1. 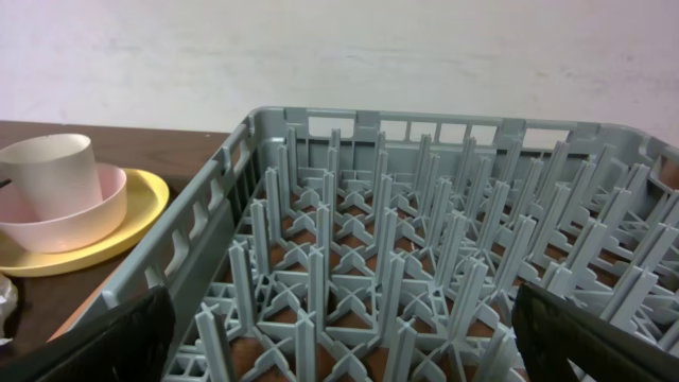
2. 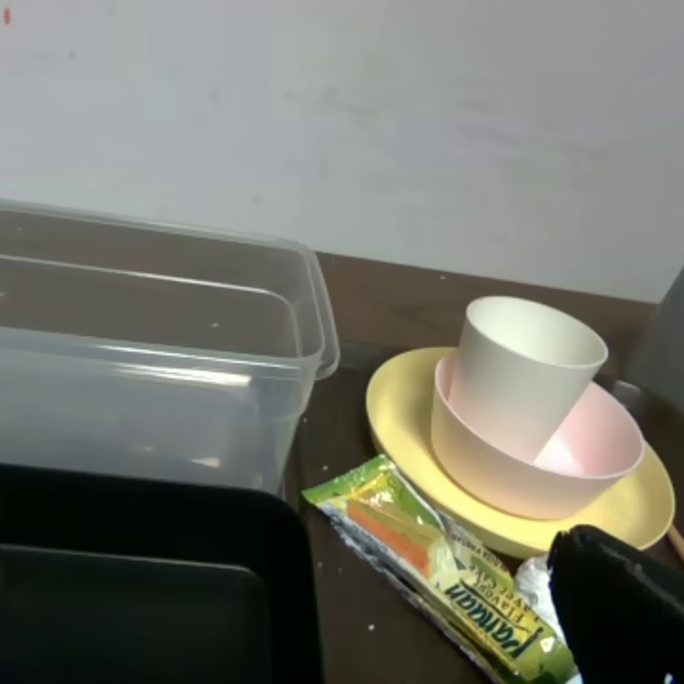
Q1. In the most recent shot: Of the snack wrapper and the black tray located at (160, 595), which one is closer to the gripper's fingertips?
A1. black tray

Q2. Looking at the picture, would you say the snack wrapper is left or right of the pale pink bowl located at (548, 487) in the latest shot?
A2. left

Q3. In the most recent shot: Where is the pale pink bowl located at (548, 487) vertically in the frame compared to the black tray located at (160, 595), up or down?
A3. up

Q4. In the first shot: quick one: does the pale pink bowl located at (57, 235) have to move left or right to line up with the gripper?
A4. right

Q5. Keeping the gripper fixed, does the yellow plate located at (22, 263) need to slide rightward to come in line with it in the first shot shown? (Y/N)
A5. Y

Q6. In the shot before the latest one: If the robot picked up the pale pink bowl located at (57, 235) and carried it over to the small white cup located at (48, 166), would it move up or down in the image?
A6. up

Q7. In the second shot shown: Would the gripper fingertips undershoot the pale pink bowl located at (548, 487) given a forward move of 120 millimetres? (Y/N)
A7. Y

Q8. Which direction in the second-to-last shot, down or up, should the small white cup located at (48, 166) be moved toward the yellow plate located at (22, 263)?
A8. down

